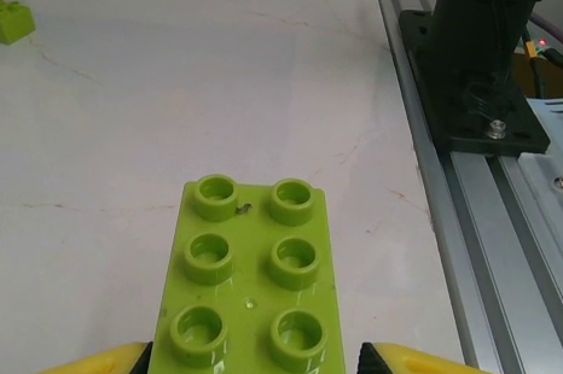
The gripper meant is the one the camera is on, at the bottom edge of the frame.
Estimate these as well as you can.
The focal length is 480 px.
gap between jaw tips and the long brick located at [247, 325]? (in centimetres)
1.5 centimetres
